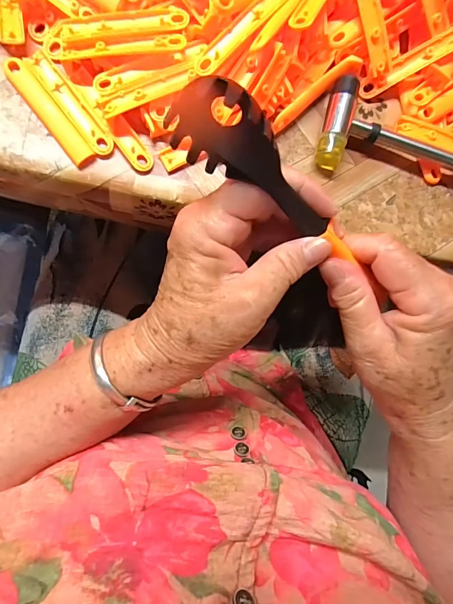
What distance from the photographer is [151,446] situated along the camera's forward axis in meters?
0.240

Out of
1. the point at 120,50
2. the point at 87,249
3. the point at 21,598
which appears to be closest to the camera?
the point at 21,598

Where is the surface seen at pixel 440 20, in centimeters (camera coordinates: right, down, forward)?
(14.9, -19.6, 26.2)

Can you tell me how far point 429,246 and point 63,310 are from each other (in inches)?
13.06

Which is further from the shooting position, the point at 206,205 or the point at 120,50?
the point at 120,50

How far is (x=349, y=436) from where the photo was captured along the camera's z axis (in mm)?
418

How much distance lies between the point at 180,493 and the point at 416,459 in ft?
0.498

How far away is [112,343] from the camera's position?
215 mm

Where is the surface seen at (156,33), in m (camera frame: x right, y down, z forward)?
(-0.043, -0.165, 0.231)

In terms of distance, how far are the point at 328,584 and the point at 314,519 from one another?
0.029 m

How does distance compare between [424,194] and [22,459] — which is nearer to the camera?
[22,459]

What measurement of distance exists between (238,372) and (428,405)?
220mm

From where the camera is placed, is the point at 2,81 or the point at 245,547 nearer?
the point at 245,547

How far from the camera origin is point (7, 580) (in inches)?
6.30

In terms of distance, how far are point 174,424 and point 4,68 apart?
0.857ft

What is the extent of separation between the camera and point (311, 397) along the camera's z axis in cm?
41.1

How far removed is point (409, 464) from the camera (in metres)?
0.246

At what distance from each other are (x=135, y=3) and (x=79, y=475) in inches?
11.03

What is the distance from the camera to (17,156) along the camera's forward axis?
235mm

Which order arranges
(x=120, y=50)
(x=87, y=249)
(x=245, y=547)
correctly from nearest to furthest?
1. (x=245, y=547)
2. (x=120, y=50)
3. (x=87, y=249)

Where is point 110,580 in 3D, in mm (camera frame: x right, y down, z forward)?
(-51, 123, 166)

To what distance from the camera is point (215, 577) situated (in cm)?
18.5

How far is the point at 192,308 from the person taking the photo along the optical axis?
187 mm
